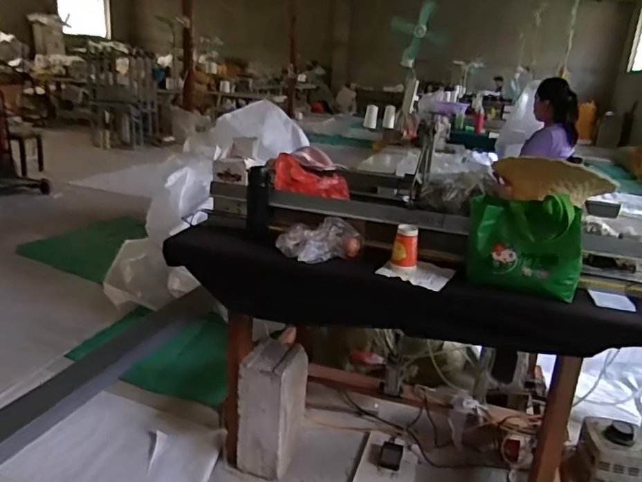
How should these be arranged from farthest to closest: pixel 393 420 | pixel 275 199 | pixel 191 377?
1. pixel 191 377
2. pixel 393 420
3. pixel 275 199

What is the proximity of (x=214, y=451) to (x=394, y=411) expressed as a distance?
26.56 inches

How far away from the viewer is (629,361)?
6.837ft

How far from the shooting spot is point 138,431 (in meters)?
1.80

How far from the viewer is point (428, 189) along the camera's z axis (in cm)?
139.5

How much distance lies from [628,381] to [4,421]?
2144mm

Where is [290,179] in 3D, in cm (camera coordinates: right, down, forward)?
(-9.2, -18.6, 155.6)

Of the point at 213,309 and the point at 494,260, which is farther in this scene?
the point at 213,309

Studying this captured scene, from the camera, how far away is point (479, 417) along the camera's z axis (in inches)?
67.88

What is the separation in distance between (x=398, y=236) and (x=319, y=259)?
0.21m

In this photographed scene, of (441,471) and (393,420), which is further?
(393,420)

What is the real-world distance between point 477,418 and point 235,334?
86.8 cm

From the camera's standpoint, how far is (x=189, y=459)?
1.69m

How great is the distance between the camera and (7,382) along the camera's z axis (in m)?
2.08

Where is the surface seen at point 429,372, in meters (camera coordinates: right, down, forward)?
(0.428, 0.522, 2.022)

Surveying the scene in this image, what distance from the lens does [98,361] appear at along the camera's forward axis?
142.7 cm

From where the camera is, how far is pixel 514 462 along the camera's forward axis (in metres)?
1.77

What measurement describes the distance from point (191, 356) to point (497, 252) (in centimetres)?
165.7

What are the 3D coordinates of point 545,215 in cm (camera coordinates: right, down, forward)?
(51.3, -5.8, 116.8)

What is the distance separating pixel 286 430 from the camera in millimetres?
1586

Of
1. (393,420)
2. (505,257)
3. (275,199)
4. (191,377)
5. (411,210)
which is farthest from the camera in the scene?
(191,377)

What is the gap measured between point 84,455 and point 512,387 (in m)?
1.48

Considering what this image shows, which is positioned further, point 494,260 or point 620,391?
point 620,391
